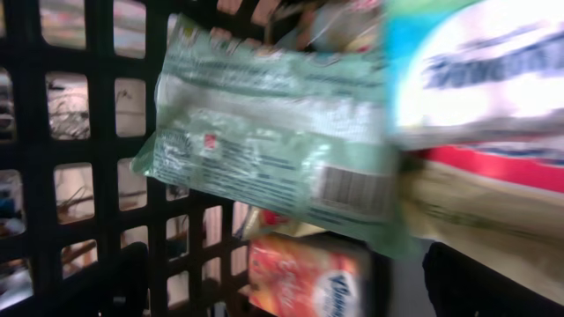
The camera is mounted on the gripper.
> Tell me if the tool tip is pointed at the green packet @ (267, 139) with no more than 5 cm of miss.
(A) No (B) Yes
B
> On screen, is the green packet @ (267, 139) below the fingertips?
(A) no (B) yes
A
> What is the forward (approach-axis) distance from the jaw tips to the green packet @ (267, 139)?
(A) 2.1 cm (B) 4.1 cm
A
